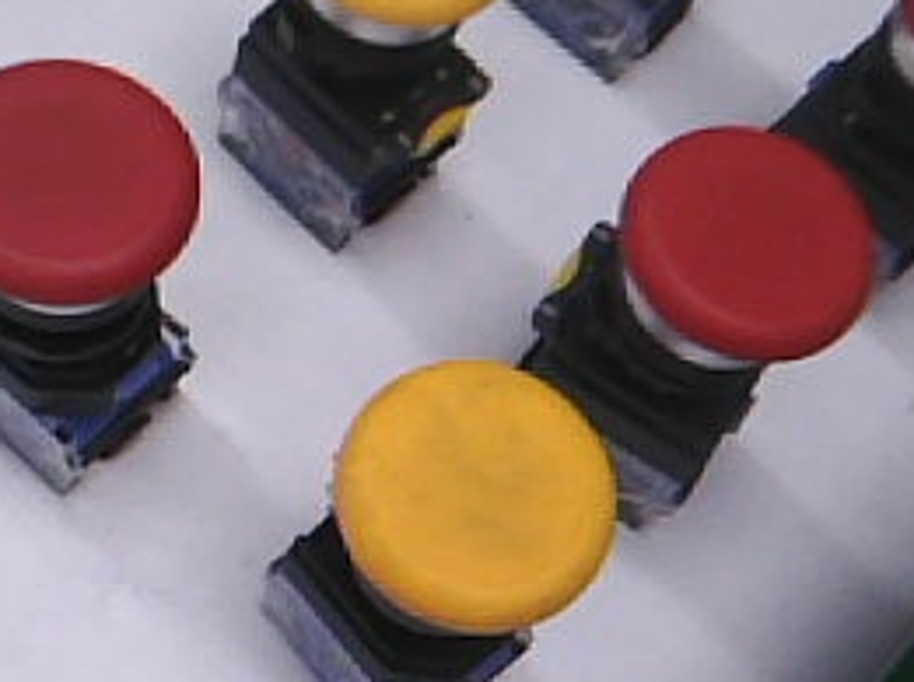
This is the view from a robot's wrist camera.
Query: Horizontal direction for moving the yellow button at (471, 473) to the red button at (57, 162)? (left/right)
a: right b: left
Result: b
Query: Relative to the photo, should the yellow button at (471, 473) be pushed down or up so it arrives at the red button at (57, 162)?
a: down b: up
Result: b
Query: Is a finger opening of 60 mm too small for the yellow button at (471, 473)?
a: Yes b: No
Result: b
